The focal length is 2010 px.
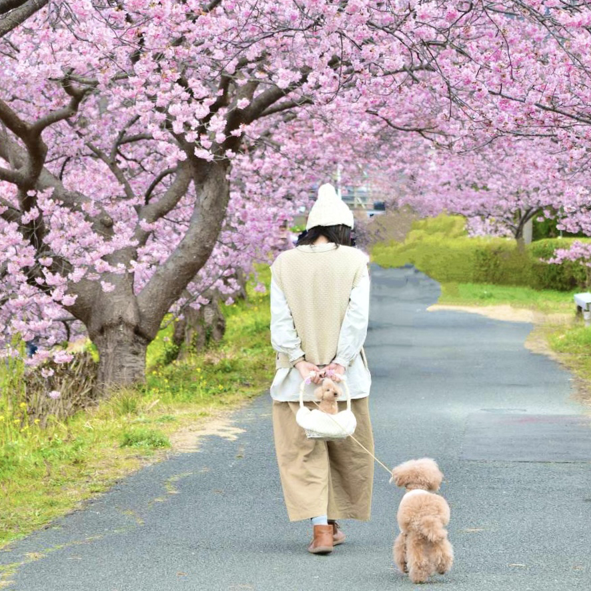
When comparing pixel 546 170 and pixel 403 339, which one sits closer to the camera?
pixel 546 170

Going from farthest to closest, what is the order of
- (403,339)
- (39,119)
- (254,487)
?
(403,339), (39,119), (254,487)

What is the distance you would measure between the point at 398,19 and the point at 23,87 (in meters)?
9.36

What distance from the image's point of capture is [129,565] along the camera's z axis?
1043cm

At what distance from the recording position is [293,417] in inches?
441

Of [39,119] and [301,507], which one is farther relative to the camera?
[39,119]

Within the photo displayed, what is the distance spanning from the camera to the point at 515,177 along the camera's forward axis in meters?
52.2

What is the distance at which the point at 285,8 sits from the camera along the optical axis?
57.9 ft

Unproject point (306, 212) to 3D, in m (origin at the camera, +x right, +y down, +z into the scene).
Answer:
(0.24, -1.84, 44.71)

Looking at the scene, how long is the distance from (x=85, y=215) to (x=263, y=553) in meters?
13.4

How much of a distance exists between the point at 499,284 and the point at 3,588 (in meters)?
64.4

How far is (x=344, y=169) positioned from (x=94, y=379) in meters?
12.8

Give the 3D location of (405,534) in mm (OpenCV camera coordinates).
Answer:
(531, 1157, 9747)

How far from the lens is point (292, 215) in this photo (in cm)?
3824

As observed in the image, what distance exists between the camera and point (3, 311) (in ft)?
82.9

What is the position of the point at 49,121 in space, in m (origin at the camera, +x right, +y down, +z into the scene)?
(-2.57, -1.82, 21.09)

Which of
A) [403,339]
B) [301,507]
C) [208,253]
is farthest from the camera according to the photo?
[403,339]

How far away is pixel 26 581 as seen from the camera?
32.7 feet

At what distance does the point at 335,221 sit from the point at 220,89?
41.9 ft

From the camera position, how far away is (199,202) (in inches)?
995

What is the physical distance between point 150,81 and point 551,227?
59.0 m

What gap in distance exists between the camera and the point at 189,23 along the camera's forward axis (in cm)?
1780

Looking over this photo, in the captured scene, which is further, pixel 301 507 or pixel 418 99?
pixel 418 99
